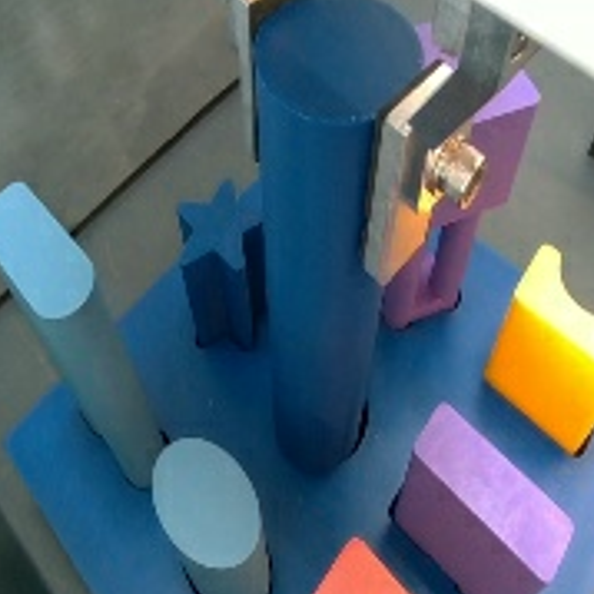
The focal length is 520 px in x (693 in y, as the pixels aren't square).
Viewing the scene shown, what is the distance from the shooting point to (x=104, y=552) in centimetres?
22.1

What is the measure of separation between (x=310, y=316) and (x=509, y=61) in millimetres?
81

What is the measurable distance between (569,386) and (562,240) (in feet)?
0.549

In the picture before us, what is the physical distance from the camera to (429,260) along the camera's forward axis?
27.5cm

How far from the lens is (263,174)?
13.9 cm

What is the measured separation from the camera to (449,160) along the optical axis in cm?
11.4

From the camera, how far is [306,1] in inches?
5.35

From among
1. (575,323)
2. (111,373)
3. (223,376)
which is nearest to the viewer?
(111,373)

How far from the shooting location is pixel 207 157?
0.403m

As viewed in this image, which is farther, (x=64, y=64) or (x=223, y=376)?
(x=64, y=64)

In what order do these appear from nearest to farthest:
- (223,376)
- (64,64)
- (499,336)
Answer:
(499,336), (223,376), (64,64)

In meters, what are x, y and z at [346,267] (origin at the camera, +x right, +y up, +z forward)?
(0.014, 0.006, 0.143)

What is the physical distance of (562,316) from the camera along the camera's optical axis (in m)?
0.207

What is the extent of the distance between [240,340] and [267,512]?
65 mm

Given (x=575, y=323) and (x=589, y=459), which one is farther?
(x=589, y=459)

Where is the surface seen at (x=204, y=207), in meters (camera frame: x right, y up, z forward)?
(-0.043, 0.031, 0.239)

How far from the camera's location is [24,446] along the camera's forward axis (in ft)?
0.798

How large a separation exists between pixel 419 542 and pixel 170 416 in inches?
4.76

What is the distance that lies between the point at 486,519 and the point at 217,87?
339 millimetres

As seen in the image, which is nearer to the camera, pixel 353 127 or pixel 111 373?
pixel 353 127

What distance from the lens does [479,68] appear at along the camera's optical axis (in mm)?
99

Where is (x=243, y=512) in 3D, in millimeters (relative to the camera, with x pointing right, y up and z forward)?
(-18, -55, 178)

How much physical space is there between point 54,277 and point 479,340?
0.647 feet
